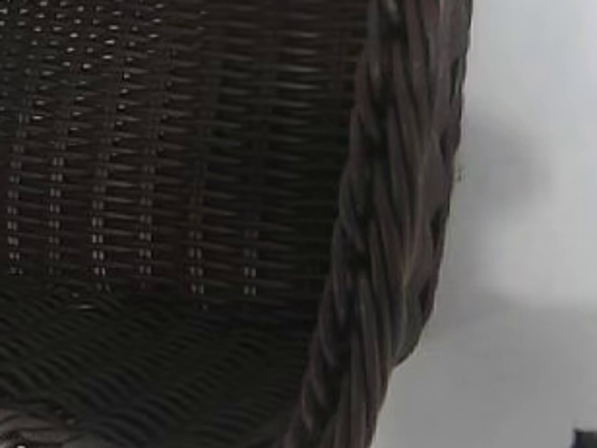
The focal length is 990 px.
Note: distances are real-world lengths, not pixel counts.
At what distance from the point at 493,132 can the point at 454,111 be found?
1.4 centimetres

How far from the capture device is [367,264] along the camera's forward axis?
179 mm

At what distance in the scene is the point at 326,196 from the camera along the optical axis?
12.34 inches

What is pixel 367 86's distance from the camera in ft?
0.597

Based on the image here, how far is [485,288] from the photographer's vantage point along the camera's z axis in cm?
29.0

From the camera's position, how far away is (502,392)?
28.1 cm

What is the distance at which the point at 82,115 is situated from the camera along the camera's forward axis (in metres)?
0.364

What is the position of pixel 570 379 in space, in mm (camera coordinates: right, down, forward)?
(73, 42, 274)

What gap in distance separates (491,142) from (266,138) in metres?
0.073

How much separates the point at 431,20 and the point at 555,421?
0.443 feet

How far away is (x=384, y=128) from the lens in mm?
180

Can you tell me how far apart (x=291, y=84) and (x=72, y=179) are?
90mm

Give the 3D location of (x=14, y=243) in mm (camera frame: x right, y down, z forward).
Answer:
(-106, 7, 364)

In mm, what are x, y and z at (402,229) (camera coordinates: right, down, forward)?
(19, 1, 181)

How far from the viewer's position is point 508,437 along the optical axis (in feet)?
0.909

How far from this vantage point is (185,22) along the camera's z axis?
354 millimetres

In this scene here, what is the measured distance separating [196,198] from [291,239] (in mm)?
40

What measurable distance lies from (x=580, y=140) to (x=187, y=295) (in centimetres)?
12.9
